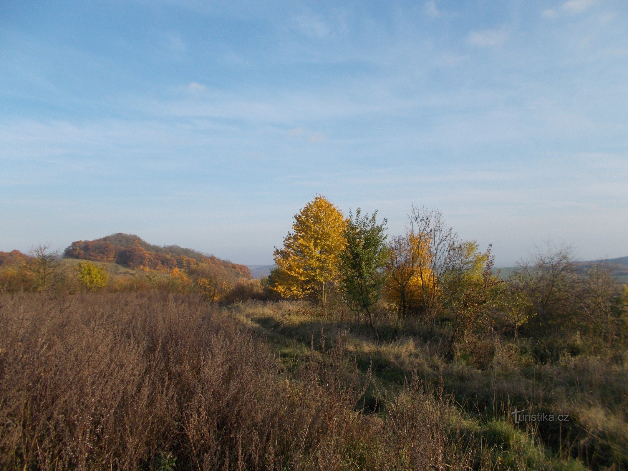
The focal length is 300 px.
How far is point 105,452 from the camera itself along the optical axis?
255cm

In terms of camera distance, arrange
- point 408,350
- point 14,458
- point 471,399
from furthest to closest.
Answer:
point 408,350, point 471,399, point 14,458

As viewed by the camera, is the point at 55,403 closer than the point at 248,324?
Yes

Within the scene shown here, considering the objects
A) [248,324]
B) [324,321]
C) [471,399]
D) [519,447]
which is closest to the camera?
[519,447]

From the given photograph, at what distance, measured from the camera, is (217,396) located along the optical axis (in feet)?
11.9

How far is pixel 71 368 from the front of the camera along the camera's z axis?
3.34 meters

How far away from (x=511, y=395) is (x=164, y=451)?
6.26m

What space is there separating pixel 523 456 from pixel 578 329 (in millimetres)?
10129

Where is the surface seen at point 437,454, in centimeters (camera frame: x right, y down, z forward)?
(95, 167, 232)

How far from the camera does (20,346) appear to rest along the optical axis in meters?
3.38

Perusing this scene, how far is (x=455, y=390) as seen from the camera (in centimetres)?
676

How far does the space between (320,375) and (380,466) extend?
2.55m

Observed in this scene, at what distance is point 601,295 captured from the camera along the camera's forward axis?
1047cm

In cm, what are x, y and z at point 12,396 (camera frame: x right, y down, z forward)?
(-269, 144, 271)

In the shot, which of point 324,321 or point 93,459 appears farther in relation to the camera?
point 324,321

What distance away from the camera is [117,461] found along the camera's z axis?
8.26ft

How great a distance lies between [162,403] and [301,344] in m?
8.13

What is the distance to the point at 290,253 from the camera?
25281 millimetres

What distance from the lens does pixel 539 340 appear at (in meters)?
11.0

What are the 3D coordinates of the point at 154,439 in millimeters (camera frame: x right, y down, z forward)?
(-1554, 1986, 2963)

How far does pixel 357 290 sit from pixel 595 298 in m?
8.46

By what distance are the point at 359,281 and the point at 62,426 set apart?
1173cm

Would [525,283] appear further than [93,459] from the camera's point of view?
Yes
